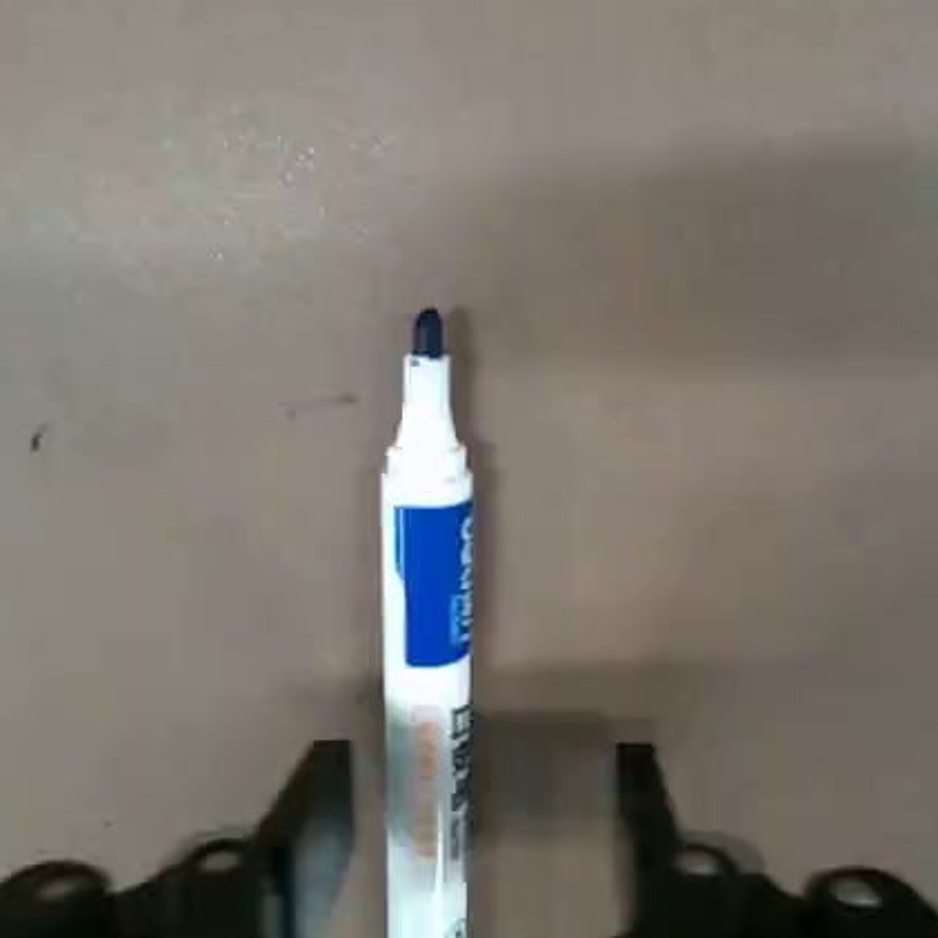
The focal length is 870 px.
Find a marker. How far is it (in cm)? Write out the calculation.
Pixel: (432, 672)
Edge pixels: (383, 666), (470, 666)
Size in pixels = 470 − 383 = 87 px
Actual size ≈ 1.5 cm
Depth = focal length × actual size ÷ size in pixels = 870 × 1.5 ÷ 87 = 15.0 cm
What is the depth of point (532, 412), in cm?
14.6
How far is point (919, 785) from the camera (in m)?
0.160
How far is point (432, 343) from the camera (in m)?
0.137
